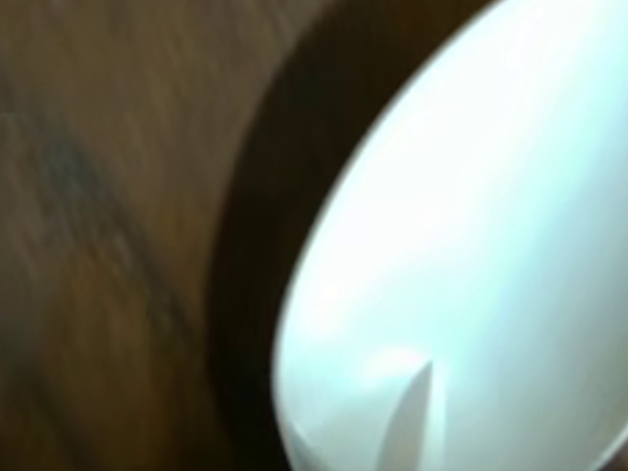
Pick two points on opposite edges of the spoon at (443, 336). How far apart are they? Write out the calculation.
True size: about 3.8 cm
Endpoints: (304, 251), (619, 445)
Apparent size = sqrt((619 - 304)^2 + (445 - 251)^2) = 370 px
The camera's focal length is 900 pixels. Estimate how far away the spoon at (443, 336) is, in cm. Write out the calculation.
Distance = focal length * true size / apparent size = 900 * 3.8 / 370 = 9.2 cm
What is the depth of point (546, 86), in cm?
8.0
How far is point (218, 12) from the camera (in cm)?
8.5
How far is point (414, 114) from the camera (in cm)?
7.9
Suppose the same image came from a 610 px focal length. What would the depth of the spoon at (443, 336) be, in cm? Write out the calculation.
Distance = focal length * true size / apparent size = 610 * 3.8 / 370 = 6.3 cm
